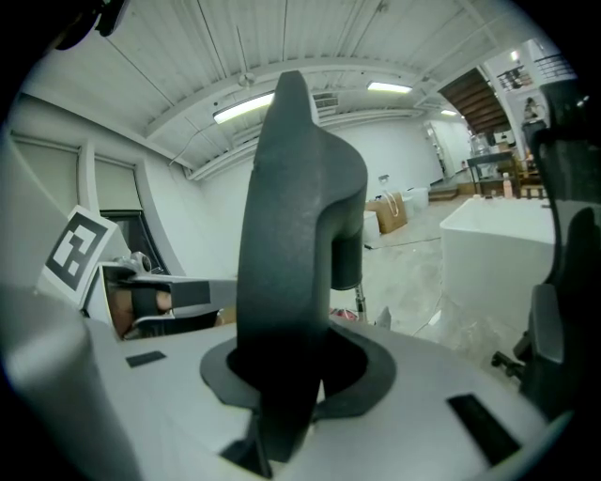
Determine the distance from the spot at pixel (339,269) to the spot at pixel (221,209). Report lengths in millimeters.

3153 mm

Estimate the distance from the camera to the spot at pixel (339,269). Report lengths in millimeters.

113 mm

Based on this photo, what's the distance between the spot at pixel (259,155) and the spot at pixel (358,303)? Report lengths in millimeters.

578 mm

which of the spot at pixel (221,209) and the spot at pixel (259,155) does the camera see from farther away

The spot at pixel (221,209)

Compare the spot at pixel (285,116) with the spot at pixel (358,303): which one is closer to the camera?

The spot at pixel (285,116)

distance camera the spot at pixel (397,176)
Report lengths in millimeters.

3061 mm

